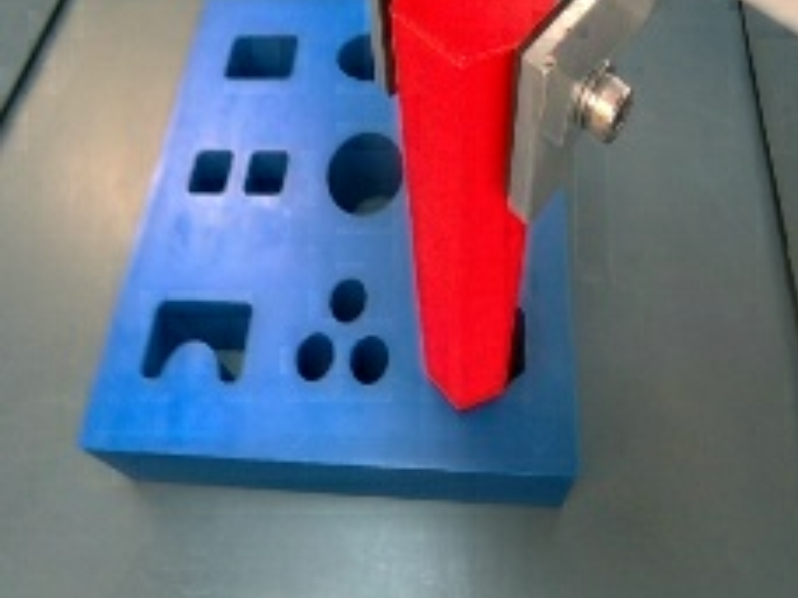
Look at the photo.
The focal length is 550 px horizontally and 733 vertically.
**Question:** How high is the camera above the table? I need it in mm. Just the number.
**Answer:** 294

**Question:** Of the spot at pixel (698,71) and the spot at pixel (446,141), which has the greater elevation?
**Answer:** spot at pixel (446,141)

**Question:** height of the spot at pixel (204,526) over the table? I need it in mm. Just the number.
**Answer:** 0

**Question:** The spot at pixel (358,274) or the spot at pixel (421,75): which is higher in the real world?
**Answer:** spot at pixel (421,75)

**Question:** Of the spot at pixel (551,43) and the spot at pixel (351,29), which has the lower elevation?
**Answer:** spot at pixel (351,29)

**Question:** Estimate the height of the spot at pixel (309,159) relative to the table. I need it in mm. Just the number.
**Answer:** 49

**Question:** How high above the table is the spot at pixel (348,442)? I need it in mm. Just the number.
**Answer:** 49

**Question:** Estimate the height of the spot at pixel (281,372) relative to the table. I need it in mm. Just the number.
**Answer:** 49

